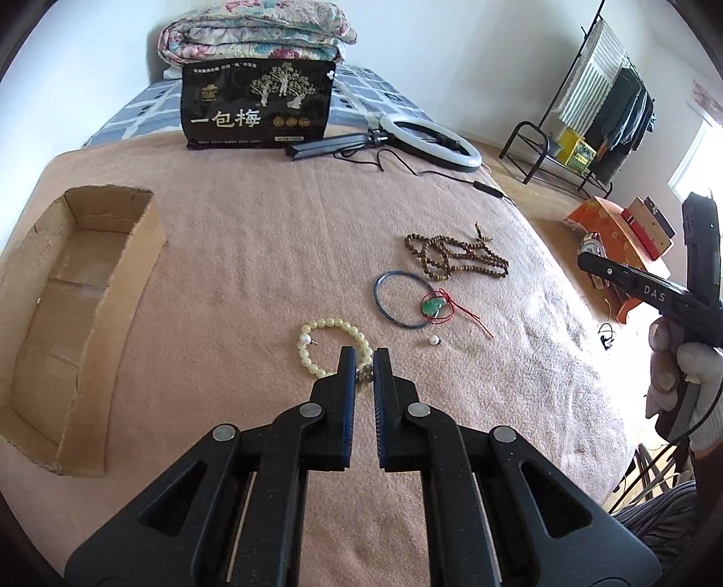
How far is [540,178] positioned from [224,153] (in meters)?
2.209

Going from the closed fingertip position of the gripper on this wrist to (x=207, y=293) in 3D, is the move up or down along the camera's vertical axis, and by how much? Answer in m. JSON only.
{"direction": "up", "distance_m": 0.027}

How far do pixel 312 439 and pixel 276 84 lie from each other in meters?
0.437

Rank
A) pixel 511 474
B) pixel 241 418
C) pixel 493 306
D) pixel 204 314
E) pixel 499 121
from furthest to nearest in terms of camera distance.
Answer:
pixel 499 121 → pixel 493 306 → pixel 204 314 → pixel 241 418 → pixel 511 474

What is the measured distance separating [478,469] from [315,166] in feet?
1.377

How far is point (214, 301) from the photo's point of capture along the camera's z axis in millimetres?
226

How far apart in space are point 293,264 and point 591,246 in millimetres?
304

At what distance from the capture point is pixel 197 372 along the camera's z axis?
186 mm

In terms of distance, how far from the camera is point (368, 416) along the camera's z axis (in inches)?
8.03

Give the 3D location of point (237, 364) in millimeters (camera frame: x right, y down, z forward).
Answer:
(-100, 63, 200)

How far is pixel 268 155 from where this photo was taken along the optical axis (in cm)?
38.7

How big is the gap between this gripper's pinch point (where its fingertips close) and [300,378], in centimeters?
10.1

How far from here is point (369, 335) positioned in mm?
249

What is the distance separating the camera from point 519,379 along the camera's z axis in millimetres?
260

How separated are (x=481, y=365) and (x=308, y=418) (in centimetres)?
23.4

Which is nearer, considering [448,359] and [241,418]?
[241,418]

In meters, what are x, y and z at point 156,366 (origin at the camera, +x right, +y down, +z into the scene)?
(-0.168, 0.067, 0.175)

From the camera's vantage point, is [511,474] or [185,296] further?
[185,296]

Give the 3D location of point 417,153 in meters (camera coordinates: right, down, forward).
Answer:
(0.109, -0.260, 0.503)

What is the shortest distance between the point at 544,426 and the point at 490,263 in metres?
0.216

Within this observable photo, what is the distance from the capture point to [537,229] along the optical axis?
3.989ft

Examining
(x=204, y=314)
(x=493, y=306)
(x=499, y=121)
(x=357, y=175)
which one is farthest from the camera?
(x=499, y=121)

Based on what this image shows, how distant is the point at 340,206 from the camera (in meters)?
0.349

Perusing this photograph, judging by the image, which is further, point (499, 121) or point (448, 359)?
point (499, 121)

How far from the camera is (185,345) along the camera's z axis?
0.639ft

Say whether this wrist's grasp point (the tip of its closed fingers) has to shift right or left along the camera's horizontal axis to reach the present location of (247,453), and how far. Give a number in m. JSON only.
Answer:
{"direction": "left", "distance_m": 0.033}

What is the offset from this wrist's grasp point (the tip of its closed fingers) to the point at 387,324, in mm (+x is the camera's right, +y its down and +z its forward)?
(24, 3, 131)
